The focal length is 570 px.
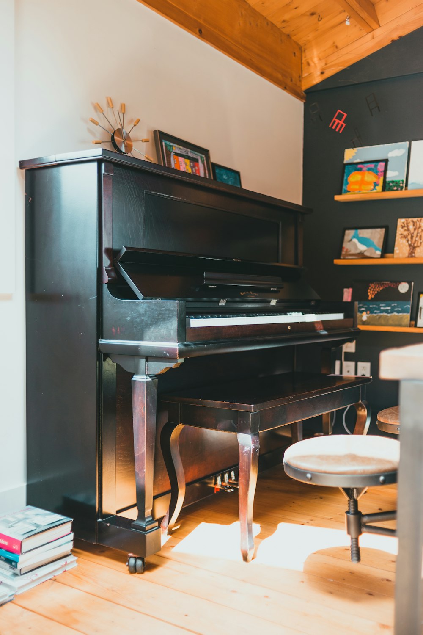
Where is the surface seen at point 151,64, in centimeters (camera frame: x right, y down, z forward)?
(-30, -126, 286)

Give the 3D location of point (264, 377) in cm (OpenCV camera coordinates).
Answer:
(27, 30, 292)

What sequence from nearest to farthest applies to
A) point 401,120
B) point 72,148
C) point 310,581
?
point 310,581 < point 72,148 < point 401,120

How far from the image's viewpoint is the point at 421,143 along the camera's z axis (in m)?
3.76

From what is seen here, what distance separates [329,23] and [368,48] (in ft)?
1.03

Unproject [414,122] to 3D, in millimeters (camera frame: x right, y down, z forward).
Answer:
(1343, -1293, 3807)

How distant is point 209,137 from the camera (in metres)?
3.31

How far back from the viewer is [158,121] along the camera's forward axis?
115 inches

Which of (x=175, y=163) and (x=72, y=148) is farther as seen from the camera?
(x=175, y=163)

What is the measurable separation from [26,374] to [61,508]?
534mm

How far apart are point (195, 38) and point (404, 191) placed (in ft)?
5.22

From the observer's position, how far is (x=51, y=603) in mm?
1785

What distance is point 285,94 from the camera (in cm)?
407

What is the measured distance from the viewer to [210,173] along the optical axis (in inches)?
126

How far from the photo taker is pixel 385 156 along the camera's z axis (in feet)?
12.8

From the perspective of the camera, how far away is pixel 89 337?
2.06m

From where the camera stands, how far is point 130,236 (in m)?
2.20

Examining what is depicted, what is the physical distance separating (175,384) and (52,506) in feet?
2.23

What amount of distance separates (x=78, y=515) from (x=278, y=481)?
4.19 feet

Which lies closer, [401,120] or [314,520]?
[314,520]

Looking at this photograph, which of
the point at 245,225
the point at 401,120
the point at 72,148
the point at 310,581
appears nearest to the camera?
the point at 310,581

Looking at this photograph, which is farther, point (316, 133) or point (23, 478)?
point (316, 133)

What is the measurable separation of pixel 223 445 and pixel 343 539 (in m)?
0.68
